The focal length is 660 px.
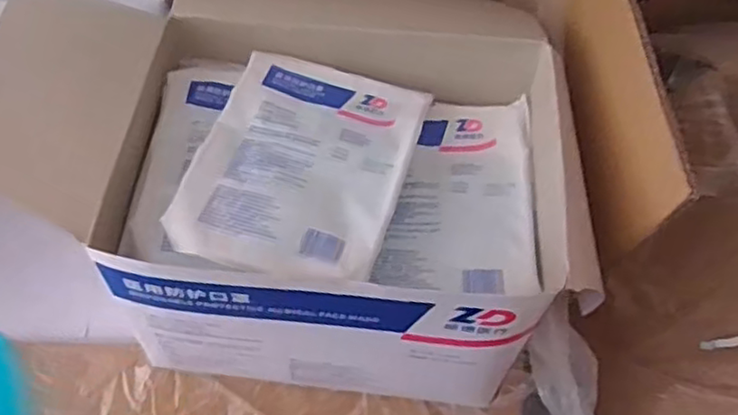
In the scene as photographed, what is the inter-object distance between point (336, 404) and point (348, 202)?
0.189 meters

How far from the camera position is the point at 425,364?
419 mm

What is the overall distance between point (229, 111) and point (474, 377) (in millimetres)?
238

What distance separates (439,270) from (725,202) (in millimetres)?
324

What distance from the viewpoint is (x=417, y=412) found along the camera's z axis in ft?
1.677

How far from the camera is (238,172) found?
0.409 meters

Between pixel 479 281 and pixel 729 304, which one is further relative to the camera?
pixel 729 304

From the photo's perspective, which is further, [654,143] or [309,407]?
[309,407]

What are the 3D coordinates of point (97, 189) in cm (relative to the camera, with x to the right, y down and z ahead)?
(-15.7, -1.1, 36.9)

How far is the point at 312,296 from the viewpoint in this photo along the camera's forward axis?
1.227 feet

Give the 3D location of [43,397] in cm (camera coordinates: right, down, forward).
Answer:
(-25.3, 14.7, 48.2)

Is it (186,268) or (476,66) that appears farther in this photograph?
(476,66)

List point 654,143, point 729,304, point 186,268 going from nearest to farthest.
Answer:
point 186,268, point 654,143, point 729,304

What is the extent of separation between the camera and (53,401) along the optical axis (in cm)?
48.3

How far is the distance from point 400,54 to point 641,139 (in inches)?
6.75

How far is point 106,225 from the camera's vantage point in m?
0.381

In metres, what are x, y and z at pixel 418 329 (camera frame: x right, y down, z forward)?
(0.028, 0.071, 0.384)

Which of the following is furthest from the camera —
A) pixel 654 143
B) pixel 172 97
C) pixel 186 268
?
pixel 172 97

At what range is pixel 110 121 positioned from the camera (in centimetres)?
39.4

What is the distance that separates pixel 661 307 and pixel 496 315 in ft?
1.005

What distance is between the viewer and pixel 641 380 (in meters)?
0.584

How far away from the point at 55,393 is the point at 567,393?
38.4 centimetres

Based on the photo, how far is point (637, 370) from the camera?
0.588 m
